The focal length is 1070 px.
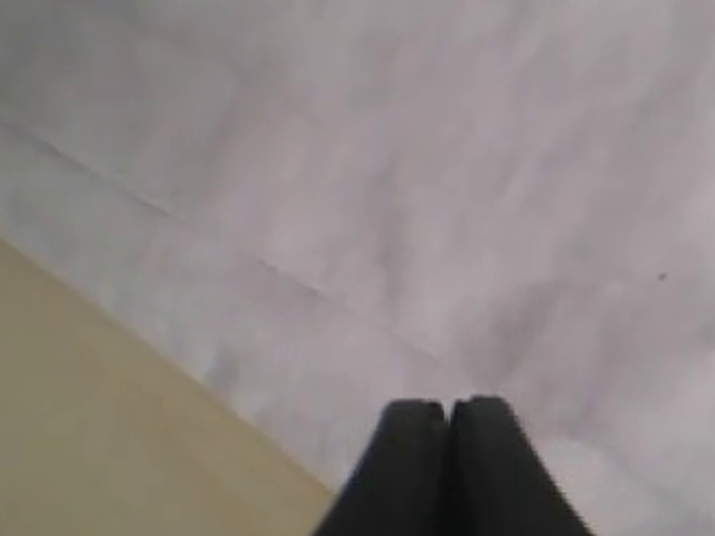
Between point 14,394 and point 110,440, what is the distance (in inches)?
0.87

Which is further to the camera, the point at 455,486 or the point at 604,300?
the point at 604,300

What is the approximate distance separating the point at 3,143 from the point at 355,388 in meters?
0.081

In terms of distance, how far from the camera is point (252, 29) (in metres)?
0.184

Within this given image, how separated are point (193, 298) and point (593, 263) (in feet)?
0.242

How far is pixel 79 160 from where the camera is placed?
0.202 metres

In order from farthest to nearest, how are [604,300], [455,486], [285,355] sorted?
[285,355] → [604,300] → [455,486]

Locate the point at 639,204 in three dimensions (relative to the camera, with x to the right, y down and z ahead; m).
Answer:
(0.045, -0.010, 0.168)

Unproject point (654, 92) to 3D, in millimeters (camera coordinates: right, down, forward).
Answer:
(46, -27, 163)

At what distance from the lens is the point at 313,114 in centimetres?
18.4

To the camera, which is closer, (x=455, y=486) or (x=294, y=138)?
(x=455, y=486)

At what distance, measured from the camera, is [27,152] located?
20.6 centimetres

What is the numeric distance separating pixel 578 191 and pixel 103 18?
8.8cm

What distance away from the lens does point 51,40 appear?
0.193m

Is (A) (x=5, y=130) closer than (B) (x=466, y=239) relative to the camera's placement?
No

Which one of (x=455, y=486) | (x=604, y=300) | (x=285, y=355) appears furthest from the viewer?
(x=285, y=355)

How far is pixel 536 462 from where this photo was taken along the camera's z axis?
101 mm

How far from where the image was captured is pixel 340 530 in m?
0.090

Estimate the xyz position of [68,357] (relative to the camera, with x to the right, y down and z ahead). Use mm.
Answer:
(-55, 17, 213)

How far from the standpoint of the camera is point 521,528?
9.0 cm

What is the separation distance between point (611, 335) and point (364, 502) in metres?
0.089

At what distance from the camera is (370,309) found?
18.8 centimetres

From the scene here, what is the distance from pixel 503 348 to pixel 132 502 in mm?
81
